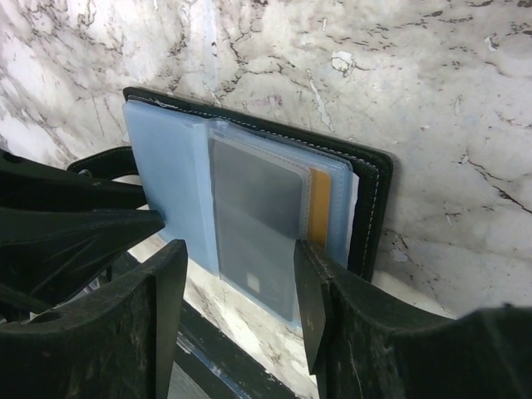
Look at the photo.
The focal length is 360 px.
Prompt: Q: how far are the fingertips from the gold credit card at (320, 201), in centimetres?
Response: 3.9

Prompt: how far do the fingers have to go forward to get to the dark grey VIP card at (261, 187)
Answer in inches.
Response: 0.8

